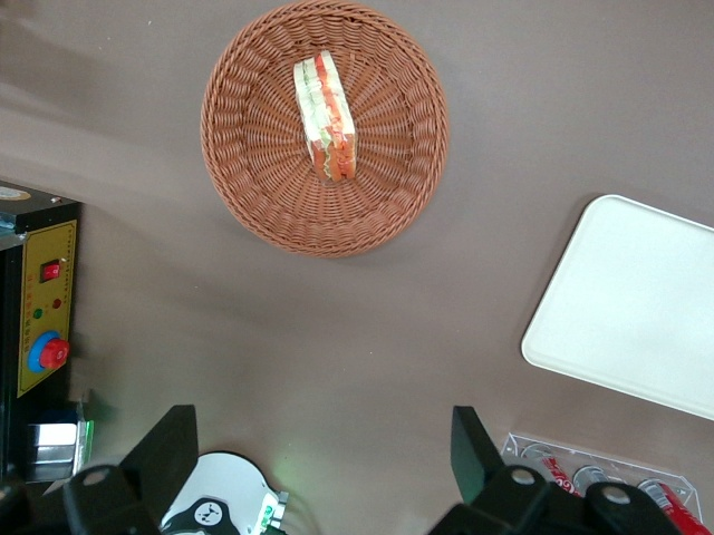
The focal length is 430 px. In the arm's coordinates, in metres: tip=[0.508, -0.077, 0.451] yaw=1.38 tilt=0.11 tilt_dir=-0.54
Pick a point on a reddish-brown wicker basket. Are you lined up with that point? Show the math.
Reddish-brown wicker basket: pixel (247, 190)
Going straight down, the gripper lands at: (360, 229)
Error right in the image: about -0.144 m
Error up in the image: about 0.052 m
Image right, in the arm's axes = (cos(yaw), sin(yaw)) = (cos(1.38), sin(1.38)) = (0.190, 0.982)
Image up, in the arm's axes = (-sin(yaw), cos(yaw)) = (-0.982, 0.190)
Move = error right * image right + error up * image up = -0.144 * (0.190, 0.982) + 0.052 * (-0.982, 0.190) = (-0.078, -0.132) m
Target = tip + move = (0.508, -0.077) + (-0.078, -0.132) = (0.430, -0.209) m
Distance to move = sqrt((-0.078)^2 + (-0.132)^2) = 0.153 m
Lined up (within 0.02 m)? 0.153 >= 0.02, so no
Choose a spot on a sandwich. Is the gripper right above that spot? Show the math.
Sandwich: pixel (326, 117)
Going straight down, the gripper lands at: (360, 229)
Error right in the image: about -0.031 m
Error up in the image: about 0.132 m
Image right, in the arm's axes = (cos(yaw), sin(yaw)) = (cos(1.38), sin(1.38)) = (0.190, 0.982)
Image up, in the arm's axes = (-sin(yaw), cos(yaw)) = (-0.982, 0.190)
Move = error right * image right + error up * image up = -0.031 * (0.190, 0.982) + 0.132 * (-0.982, 0.190) = (-0.136, -0.005) m
Target = tip + move = (0.508, -0.077) + (-0.136, -0.005) = (0.372, -0.082) m
Distance to move = sqrt((-0.136)^2 + (-0.005)^2) = 0.136 m
Lined up (within 0.02 m)? 0.136 >= 0.02, so no
